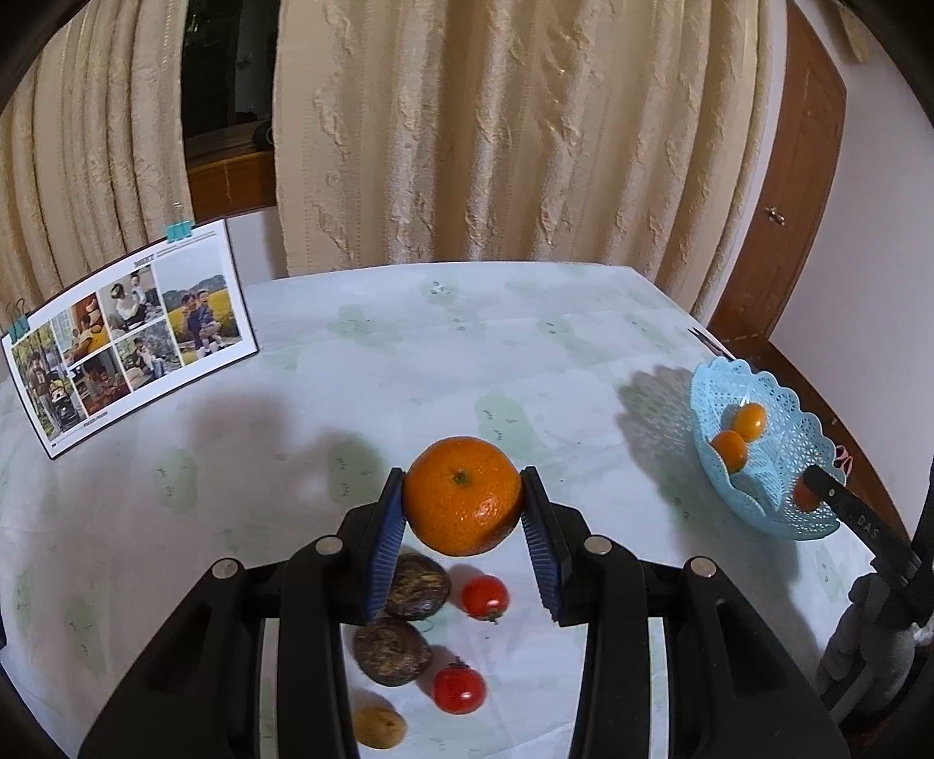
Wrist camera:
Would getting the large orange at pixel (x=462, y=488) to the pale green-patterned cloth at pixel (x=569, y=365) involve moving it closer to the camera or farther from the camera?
farther
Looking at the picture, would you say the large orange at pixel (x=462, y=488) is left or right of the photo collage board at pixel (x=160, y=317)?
right
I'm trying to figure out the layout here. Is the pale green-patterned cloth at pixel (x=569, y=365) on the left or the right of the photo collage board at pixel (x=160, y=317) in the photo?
right
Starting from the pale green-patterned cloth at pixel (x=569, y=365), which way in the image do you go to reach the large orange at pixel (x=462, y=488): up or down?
down
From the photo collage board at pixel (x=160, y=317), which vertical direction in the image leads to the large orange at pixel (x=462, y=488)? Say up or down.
down
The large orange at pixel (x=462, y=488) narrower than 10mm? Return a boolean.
false
